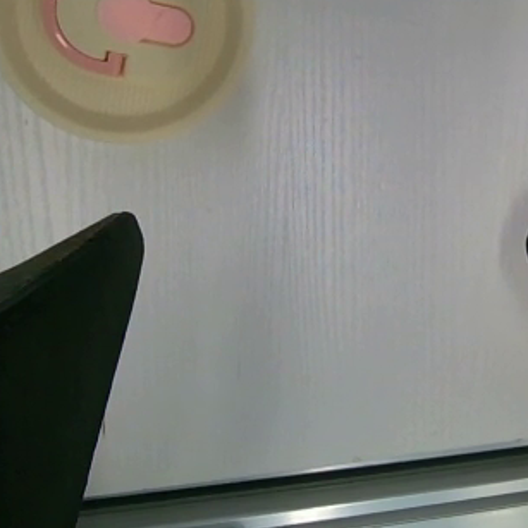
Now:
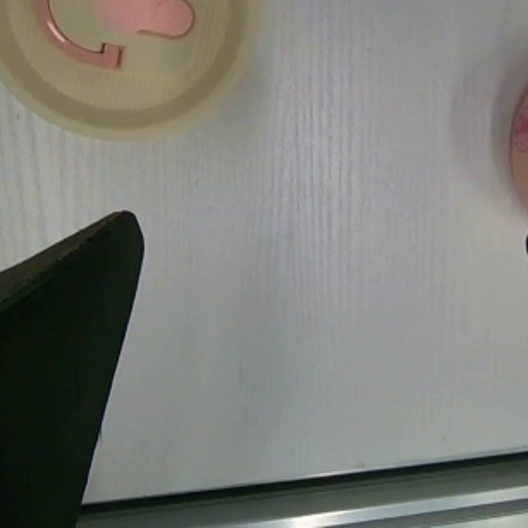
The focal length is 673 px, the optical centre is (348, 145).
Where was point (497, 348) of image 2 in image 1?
[488, 344]
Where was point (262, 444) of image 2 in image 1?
[260, 440]
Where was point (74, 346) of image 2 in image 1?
on the gripper
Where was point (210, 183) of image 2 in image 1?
[209, 185]
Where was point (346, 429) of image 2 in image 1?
[342, 424]
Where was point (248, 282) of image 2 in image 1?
[246, 281]
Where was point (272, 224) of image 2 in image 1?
[269, 224]
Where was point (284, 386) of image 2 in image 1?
[281, 382]
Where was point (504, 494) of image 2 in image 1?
[497, 489]
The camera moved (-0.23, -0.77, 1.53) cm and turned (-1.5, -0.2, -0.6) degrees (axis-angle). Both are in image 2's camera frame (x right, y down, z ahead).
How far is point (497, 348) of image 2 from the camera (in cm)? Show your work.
Same point in image 1: (488, 344)
Lens distortion: small
Without the rotation = (488, 344) rotated by (1.5, 0.2, 0.6) degrees = (487, 327)
Disparity in y = 327 − 348 = -21 px
Pixels from centre = 327 − 145 = 182 px
Depth = (focal length × move down − pixels from centre × move ahead) / disparity = (673 × (-0.77) − 182 × 1.53) / (-21) = (-518.21 − 278.46) / (-21) = -796.67 / (-21) = 37.9 cm
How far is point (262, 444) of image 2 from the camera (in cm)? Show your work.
Same point in image 1: (260, 440)
Lens distortion: small
Without the rotation = (260, 440) rotated by (1.5, 0.2, 0.6) degrees = (260, 418)
Disparity in y = 418 − 444 = -26 px
Pixels from centre = 418 − 145 = 273 px
Depth = (focal length × move down − pixels from centre × move ahead) / disparity = (673 × (-0.77) − 273 × 1.53) / (-26) = (-518.21 − 417.69) / (-26) = -935.9 / (-26) = 36.0 cm
